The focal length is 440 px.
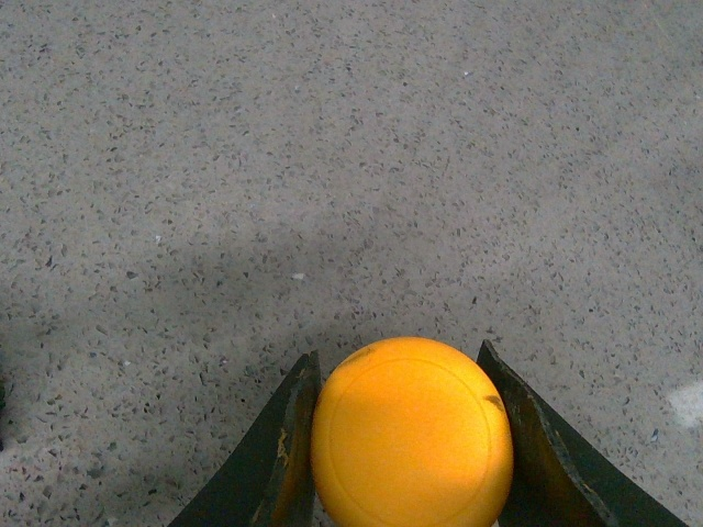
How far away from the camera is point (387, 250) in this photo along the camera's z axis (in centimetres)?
17.8

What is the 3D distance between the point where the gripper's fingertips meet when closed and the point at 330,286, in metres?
0.069

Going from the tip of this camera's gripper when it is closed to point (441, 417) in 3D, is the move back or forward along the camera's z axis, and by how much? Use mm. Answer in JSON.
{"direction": "back", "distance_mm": 25}

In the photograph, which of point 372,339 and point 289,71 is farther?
point 289,71

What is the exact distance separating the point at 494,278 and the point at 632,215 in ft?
0.289

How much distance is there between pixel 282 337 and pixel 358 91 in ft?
0.412

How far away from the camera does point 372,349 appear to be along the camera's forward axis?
8.6 centimetres

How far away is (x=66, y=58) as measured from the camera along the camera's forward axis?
0.602 ft

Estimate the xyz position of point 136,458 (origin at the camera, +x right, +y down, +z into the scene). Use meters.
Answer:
(-0.065, 0.057, 0.132)

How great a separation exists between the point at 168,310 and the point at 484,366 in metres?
0.109

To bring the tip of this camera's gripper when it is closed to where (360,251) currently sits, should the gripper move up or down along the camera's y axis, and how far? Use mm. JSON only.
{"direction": "up", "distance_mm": 26}

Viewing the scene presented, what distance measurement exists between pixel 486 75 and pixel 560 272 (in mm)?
115

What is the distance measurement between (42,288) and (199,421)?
7.0 cm

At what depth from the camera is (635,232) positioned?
0.209 metres

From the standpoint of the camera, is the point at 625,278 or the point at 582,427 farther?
the point at 625,278

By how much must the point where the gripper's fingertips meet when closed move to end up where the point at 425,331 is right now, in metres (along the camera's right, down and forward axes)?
(0.018, 0.005, 0.066)

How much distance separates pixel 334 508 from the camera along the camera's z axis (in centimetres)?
7.4

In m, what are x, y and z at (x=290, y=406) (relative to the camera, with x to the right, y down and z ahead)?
(-0.011, 0.024, 0.077)

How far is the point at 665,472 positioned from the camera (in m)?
0.163

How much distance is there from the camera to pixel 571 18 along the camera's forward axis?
269 mm

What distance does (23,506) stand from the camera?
0.122 meters

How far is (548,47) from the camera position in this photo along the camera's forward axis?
25.3 centimetres

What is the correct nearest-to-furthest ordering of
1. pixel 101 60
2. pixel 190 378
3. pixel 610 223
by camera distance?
pixel 190 378 < pixel 101 60 < pixel 610 223

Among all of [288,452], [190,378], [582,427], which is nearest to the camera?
[288,452]

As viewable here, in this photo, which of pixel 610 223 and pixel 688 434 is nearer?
pixel 688 434

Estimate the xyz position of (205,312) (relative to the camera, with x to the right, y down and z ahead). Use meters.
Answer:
(-0.051, 0.015, 0.154)

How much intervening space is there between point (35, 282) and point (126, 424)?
0.058 m
